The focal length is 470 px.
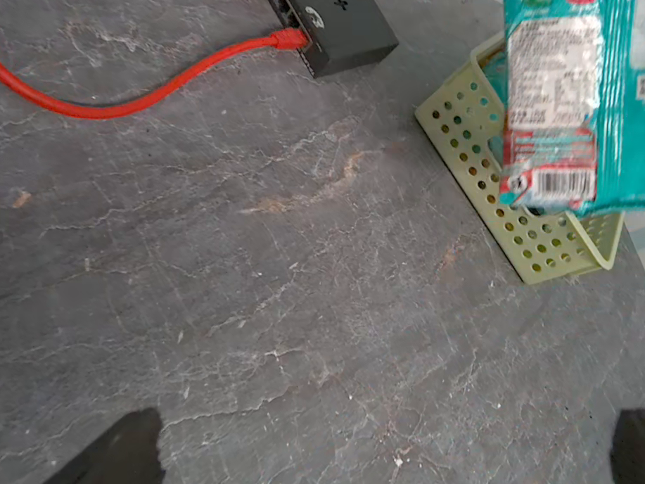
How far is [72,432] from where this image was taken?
0.723 feet

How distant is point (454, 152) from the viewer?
0.419 meters

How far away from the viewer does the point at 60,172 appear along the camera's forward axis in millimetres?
247

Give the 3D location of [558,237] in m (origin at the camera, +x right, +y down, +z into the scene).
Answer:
(0.206, -0.004, 0.391)

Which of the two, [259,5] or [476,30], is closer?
[259,5]

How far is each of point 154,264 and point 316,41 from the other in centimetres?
19.8

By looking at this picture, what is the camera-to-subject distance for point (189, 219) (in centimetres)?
27.6

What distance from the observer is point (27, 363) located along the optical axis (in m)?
0.219

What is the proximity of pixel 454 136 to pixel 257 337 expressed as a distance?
247mm

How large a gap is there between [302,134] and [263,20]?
0.096 meters

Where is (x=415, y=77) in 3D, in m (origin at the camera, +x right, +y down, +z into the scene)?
(0.096, -0.158, 0.458)

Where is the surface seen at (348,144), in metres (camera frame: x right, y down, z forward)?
(0.022, -0.074, 0.369)

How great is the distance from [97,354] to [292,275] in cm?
11.0

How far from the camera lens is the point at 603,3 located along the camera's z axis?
22.7cm

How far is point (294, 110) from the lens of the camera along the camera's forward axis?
348mm

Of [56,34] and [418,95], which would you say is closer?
[56,34]

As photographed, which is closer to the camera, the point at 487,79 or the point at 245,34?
the point at 245,34

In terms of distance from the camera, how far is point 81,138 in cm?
25.8

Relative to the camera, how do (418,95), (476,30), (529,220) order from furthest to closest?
(476,30) → (418,95) → (529,220)

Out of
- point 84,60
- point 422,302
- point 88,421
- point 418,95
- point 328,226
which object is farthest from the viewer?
point 418,95

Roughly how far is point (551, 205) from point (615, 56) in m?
0.088

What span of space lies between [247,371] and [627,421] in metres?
0.204

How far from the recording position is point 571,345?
0.453 m
